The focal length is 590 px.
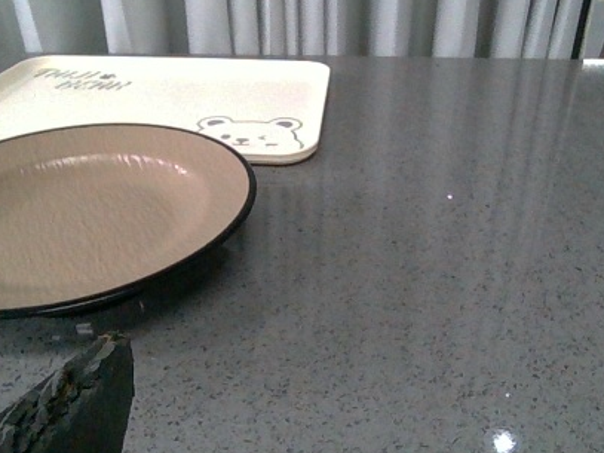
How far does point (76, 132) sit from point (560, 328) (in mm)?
356

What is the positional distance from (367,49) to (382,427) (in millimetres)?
646

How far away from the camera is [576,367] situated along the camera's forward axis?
11.81 inches

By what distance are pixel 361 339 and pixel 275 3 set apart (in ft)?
1.86

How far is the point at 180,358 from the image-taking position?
30.9 cm

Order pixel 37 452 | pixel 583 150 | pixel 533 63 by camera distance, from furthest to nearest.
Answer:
pixel 533 63
pixel 583 150
pixel 37 452

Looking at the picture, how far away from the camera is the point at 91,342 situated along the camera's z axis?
12.61 inches

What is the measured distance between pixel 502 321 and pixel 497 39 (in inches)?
22.60

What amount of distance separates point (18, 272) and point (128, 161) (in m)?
0.12

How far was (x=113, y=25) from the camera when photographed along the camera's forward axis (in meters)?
0.79

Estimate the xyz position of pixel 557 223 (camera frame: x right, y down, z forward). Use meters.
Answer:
(0.184, -0.002, 0.422)

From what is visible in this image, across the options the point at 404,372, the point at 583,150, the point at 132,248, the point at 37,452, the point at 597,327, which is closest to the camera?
the point at 37,452

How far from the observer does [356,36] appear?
0.81 m

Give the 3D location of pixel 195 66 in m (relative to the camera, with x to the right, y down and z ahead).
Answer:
(-0.133, -0.201, 0.738)

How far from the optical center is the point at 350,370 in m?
0.30

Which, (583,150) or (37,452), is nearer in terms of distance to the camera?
(37,452)

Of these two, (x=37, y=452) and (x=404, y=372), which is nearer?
(x=37, y=452)

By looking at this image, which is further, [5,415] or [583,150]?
[583,150]

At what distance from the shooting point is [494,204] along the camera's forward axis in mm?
447

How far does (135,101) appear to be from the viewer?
0.64 m

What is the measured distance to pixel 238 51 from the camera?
803 mm

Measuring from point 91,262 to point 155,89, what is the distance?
0.36 m

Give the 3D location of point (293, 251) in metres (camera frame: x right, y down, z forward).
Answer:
(-0.006, 0.017, 0.395)
